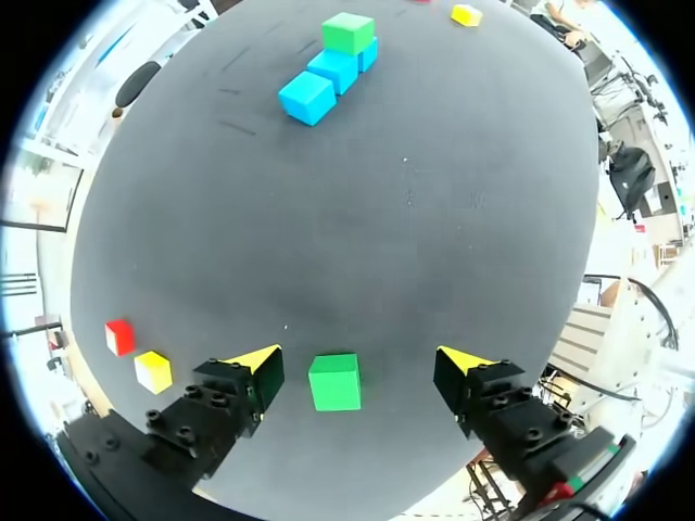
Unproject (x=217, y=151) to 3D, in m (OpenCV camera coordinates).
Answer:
(-0.125, -0.102, 0.157)

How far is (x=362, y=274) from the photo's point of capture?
0.157 metres

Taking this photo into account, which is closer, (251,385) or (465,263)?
(251,385)

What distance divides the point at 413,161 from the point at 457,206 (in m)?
0.048

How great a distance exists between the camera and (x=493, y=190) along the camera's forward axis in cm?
15.6

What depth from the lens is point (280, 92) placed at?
12.8cm

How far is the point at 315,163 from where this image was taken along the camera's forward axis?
0.157m

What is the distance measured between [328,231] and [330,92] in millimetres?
110

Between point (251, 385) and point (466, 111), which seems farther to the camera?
point (466, 111)

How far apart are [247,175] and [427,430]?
264 millimetres

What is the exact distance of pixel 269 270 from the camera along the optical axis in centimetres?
15.7

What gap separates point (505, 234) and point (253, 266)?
0.649ft

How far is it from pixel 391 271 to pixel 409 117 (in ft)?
0.418

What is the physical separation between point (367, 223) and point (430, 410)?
0.160 metres

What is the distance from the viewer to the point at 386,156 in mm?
157

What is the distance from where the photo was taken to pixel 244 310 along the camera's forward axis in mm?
157

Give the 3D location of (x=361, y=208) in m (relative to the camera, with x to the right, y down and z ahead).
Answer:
(0.002, -0.039, 0.157)

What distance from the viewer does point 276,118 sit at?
157 mm

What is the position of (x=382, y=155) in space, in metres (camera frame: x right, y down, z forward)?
(0.018, -0.082, 0.157)

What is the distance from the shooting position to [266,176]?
15.7 centimetres
